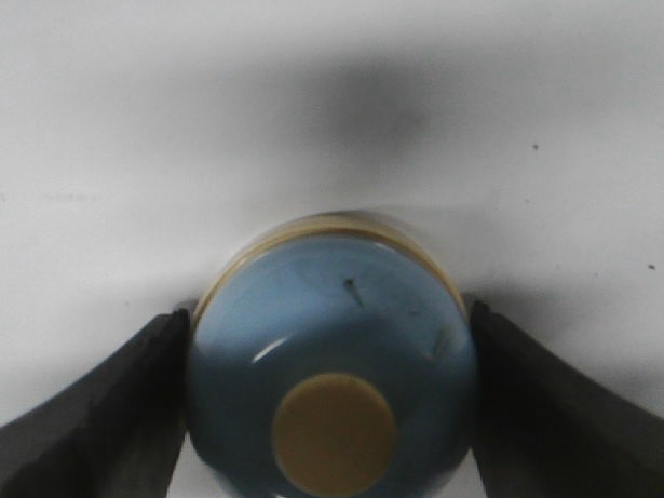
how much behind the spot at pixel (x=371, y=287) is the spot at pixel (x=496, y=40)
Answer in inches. Around 1.3 in, I think.
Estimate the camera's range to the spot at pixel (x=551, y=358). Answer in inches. 3.7 in.
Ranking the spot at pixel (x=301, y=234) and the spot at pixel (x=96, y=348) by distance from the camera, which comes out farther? The spot at pixel (x=96, y=348) sits farther back.
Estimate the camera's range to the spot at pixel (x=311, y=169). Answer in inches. About 5.0 in.
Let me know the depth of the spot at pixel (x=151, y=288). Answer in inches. Looks like 5.2 in.
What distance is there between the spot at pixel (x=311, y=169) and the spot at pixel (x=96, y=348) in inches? I get 2.7 in.
